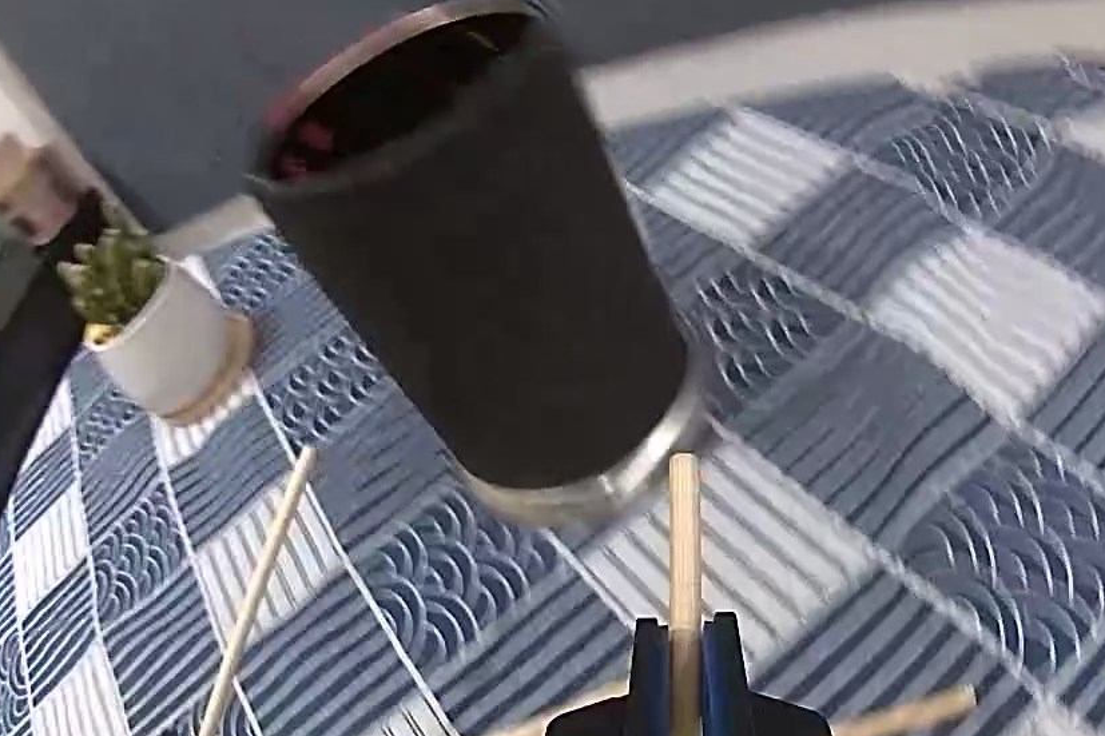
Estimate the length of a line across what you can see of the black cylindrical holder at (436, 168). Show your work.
Real size ≈ 9.4 cm
Edge pixels: (378, 356), (616, 177)
Apparent size = √((616 - 378)² + (356 - 177)²) = 298 px
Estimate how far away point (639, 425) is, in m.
0.297
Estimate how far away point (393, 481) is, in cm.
34.8
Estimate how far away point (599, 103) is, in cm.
48.1
